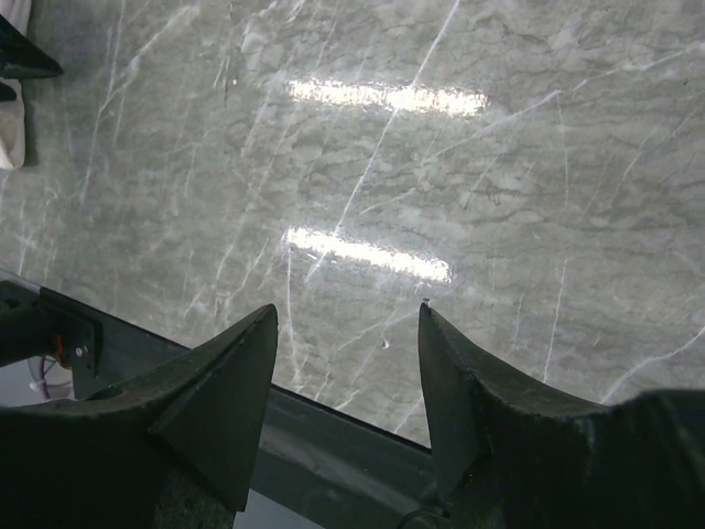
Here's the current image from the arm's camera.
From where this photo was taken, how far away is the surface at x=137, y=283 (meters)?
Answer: about 0.453 m
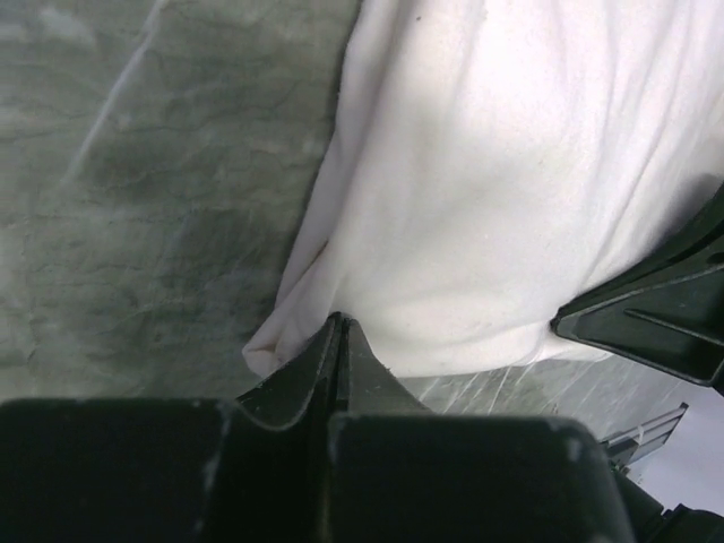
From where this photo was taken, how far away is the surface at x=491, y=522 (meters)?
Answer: about 0.029 m
